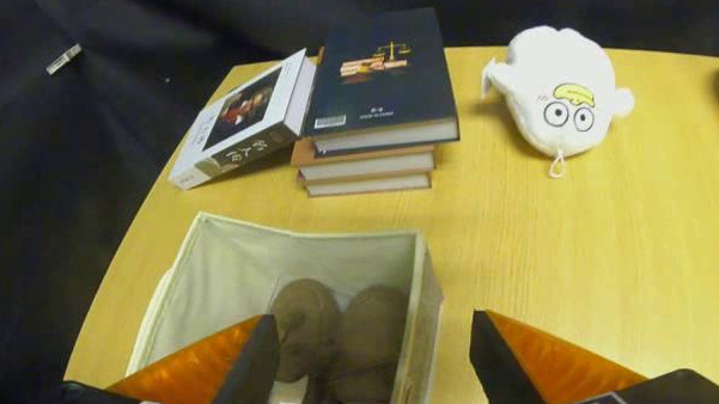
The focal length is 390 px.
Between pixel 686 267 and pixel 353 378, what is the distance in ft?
1.209

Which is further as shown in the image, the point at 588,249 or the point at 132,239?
the point at 132,239

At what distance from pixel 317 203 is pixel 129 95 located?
2.486 feet

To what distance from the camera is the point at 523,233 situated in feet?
1.345

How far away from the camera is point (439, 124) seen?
1.301 feet

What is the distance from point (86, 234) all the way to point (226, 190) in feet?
1.898

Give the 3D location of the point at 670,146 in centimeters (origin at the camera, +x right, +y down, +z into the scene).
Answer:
(41.4, -7.4, 40.0)

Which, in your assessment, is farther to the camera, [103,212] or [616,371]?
[103,212]

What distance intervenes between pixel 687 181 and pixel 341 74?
47.6cm

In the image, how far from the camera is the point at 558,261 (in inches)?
14.85

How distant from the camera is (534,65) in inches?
16.38

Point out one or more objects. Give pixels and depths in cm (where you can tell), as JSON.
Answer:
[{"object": "white plush toy", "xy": [560, 95], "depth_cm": 39.2}, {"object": "open beige fabric storage box", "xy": [400, 343]}]

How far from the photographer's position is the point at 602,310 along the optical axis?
1.076 feet

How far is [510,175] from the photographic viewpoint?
460mm

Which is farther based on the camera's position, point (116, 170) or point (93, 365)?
point (116, 170)

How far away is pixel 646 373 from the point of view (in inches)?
10.59

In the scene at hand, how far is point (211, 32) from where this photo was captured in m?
0.773

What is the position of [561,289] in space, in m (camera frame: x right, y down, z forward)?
(0.205, 0.108, 0.358)
